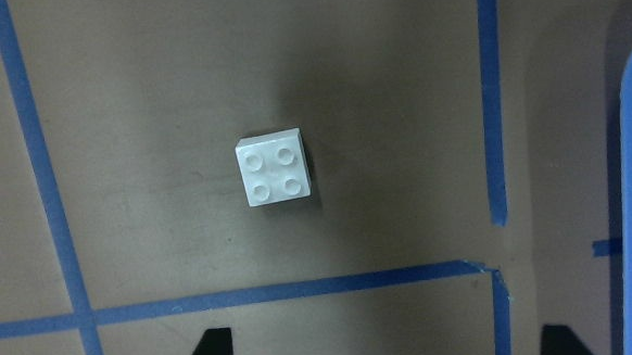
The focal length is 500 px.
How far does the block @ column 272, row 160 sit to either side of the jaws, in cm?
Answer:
5.2 cm left or so.
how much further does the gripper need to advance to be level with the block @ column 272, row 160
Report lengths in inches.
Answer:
About 3.7 in along the axis.
